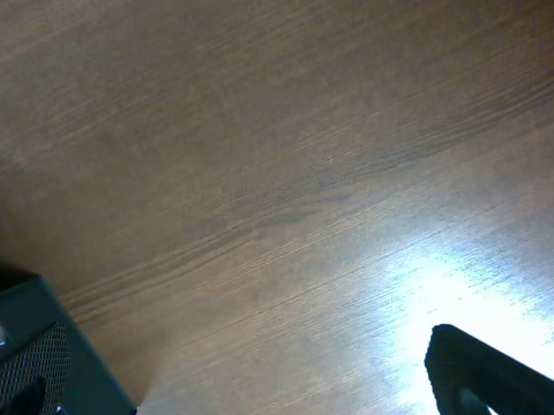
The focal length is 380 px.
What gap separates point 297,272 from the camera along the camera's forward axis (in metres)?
0.398

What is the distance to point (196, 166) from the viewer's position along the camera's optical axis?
1.244ft

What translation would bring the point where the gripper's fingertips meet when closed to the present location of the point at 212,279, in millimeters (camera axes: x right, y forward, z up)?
(-60, 296, -41)

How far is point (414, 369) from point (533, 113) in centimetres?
29.8

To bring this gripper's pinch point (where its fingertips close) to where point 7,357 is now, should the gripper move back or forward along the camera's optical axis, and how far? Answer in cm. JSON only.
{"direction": "back", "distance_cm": 2.6}

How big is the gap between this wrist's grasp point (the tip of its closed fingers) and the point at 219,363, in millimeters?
337

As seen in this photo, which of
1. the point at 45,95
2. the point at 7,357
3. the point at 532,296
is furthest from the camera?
the point at 532,296

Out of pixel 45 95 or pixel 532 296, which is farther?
pixel 532 296

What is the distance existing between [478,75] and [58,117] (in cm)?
43.2

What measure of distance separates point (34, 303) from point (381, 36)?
1.428ft

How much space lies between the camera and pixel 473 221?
1.349ft

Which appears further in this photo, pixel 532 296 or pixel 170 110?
pixel 532 296

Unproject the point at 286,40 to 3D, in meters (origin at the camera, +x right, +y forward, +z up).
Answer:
(0.009, 0.378, 0.168)

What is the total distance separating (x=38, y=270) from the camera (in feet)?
1.222

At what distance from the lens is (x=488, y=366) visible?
7.5 cm

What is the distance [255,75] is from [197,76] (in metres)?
0.058

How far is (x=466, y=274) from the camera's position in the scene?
415 millimetres

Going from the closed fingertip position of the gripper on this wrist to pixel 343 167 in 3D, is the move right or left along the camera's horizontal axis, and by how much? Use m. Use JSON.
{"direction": "right", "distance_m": 0.075}

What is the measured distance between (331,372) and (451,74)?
0.339 metres

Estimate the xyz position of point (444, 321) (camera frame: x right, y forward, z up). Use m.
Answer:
(0.180, 0.418, -0.122)

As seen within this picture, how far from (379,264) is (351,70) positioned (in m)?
0.203

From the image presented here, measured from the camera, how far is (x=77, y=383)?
0.341m

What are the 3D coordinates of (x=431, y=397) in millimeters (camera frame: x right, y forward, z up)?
(168, 423, -208)

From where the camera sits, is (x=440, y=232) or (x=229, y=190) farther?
(x=440, y=232)

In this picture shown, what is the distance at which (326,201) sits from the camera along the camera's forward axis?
395 mm

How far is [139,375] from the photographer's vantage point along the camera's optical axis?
39.2 centimetres

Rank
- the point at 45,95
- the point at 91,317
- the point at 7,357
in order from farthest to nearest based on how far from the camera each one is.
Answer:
the point at 91,317 → the point at 45,95 → the point at 7,357
